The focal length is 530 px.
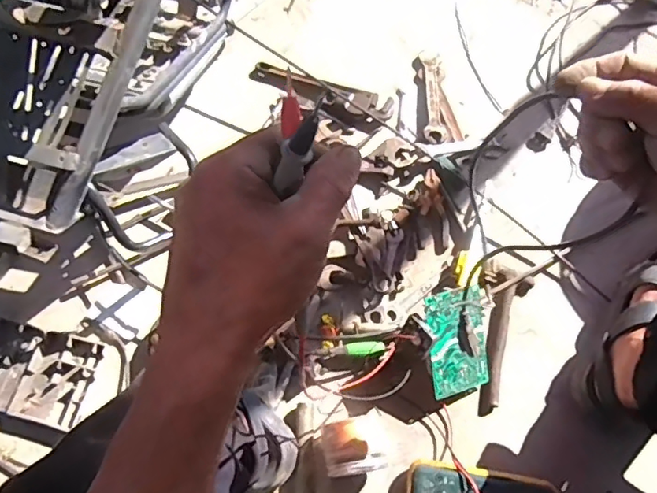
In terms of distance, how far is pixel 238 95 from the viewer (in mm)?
1006

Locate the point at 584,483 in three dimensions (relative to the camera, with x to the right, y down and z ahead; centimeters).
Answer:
(35.0, 32.3, 74.3)

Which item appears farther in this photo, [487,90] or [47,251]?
[487,90]

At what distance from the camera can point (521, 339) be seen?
31.77 inches

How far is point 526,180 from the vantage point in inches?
33.94

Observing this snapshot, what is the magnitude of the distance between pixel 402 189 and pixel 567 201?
26.3cm

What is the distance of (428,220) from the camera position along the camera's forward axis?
87.0 centimetres

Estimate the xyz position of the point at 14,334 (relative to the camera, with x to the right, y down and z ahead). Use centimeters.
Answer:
(-48.3, 13.4, 82.2)

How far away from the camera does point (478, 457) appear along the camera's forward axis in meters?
0.751

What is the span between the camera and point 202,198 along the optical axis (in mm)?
239

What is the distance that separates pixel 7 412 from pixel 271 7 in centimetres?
85.6

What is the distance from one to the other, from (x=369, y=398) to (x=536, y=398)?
242 millimetres

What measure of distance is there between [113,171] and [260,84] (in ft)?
1.264

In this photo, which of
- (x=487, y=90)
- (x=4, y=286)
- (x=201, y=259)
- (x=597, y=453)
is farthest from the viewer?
(x=487, y=90)

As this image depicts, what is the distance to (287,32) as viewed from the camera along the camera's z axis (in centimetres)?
103.1

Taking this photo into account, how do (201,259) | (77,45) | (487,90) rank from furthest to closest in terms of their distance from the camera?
(487,90) → (77,45) → (201,259)

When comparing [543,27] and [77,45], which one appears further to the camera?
[543,27]

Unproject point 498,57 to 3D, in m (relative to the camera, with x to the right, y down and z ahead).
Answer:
(0.328, -0.365, 1.013)

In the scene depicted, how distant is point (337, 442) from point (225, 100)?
65.2 cm

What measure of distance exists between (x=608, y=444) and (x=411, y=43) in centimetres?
75.0

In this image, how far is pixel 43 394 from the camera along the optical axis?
0.803 m

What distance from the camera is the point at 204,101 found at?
1017 millimetres
